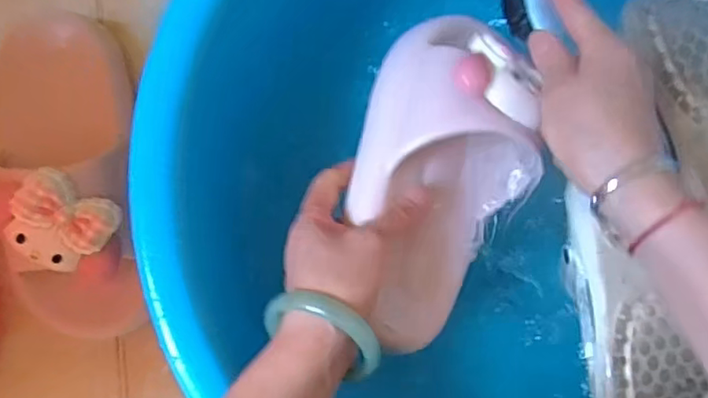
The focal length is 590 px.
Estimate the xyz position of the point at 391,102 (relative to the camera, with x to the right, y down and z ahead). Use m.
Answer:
(0.026, -0.064, 0.397)

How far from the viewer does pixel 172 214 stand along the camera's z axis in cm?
33.2

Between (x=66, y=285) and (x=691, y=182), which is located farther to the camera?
(x=66, y=285)

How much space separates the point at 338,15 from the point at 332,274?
0.224 metres

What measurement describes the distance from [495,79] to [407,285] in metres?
0.142

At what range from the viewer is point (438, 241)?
1.288ft

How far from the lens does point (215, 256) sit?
0.363m

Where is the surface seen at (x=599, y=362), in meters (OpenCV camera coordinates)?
(0.172, 0.115, 0.392)

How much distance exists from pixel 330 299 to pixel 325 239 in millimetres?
40

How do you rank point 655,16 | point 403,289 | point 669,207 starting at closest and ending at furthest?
1. point 669,207
2. point 403,289
3. point 655,16

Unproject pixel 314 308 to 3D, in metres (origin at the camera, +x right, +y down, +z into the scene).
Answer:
(-0.020, 0.058, 0.310)

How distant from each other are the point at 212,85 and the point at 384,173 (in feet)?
0.380

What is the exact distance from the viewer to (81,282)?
46.6 cm

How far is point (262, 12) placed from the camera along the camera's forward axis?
393mm

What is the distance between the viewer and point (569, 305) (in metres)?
0.423

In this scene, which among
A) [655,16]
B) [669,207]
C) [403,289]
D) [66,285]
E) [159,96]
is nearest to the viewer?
[669,207]

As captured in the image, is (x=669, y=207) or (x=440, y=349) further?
(x=440, y=349)

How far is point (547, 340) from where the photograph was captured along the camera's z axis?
1.357 feet

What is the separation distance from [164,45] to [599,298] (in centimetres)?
32.1

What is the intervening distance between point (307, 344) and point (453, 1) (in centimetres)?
30.7

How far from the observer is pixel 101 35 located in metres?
0.511

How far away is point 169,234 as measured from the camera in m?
0.330
